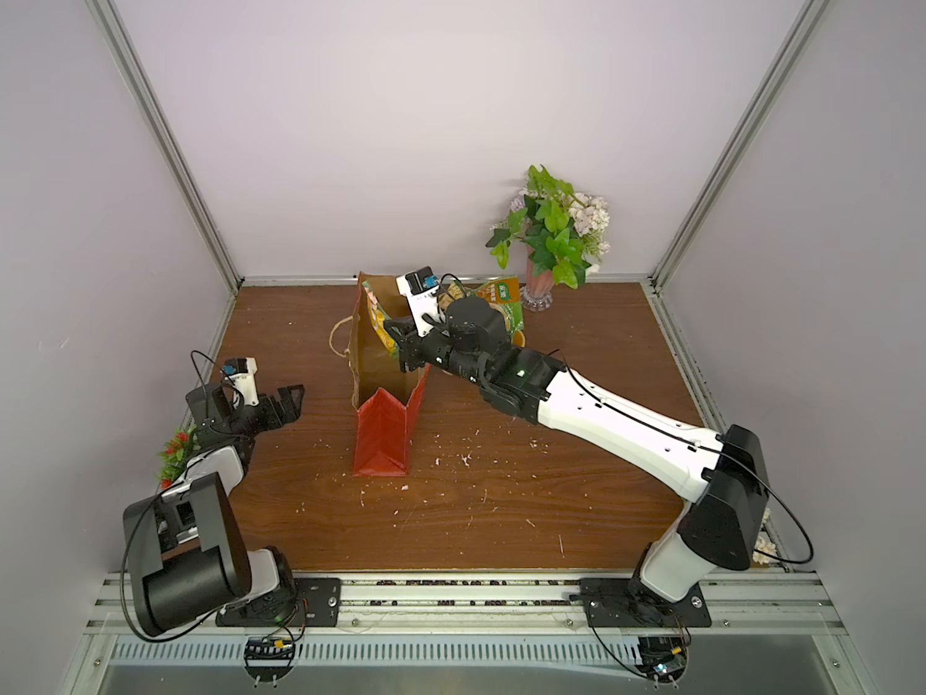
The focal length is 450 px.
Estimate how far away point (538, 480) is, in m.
0.883
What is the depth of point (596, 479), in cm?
88.8
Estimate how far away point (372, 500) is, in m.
0.862
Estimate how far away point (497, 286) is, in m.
1.067
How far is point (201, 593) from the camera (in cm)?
42.6
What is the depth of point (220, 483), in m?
0.484
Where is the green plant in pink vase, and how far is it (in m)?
(560, 227), 0.903 m
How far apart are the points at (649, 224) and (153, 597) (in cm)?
120.1
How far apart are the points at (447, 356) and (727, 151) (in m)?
0.815
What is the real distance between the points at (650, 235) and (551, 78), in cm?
46.2
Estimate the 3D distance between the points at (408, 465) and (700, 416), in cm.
65.1
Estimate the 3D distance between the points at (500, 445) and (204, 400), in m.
0.573
